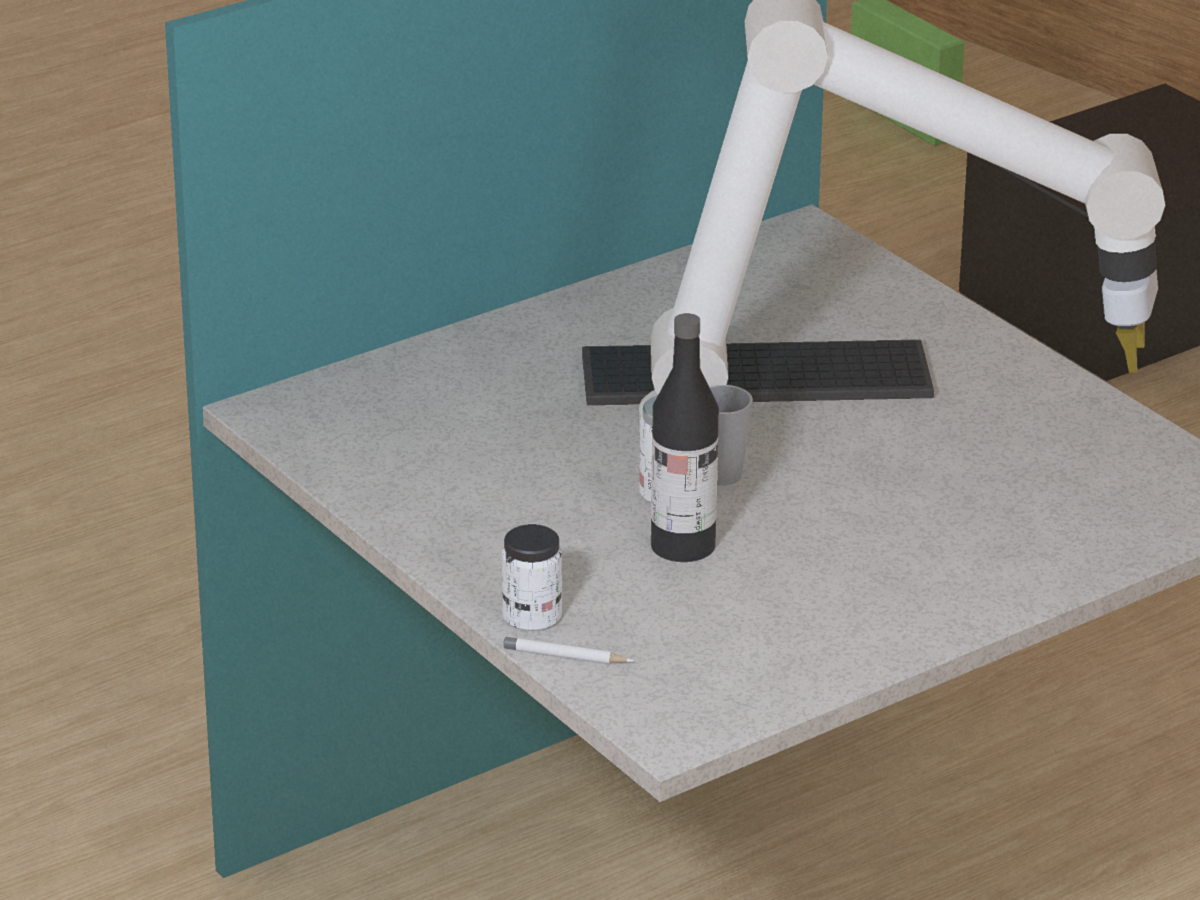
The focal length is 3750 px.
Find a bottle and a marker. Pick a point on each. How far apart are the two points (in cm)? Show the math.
Bottle: at (684, 454), depth ≈ 427.5 cm
Marker: at (563, 650), depth ≈ 417.2 cm
Difference in the image plane ≈ 25.8 cm
Depth difference = 427.5 - 417.2 = 10.3 cm
Total distance = √(difference in the image plane² + depth difference²) = √(25.8² + 10.3²) = 27.8 cm
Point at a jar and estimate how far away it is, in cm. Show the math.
Location: (531, 577)
Edges: (532, 524), (532, 630)
Apparent size = 630 - 524 = 106 px
True size ≈ 12.0 cm
Distance from the camera = focal length × true size / apparent size = 3750 × 12.0 / 106 = 424.5 cm
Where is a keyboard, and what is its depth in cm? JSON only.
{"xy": [776, 371], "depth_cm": 470.1}
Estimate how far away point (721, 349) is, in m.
4.523
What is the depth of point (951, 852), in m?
5.079
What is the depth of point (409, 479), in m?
4.506
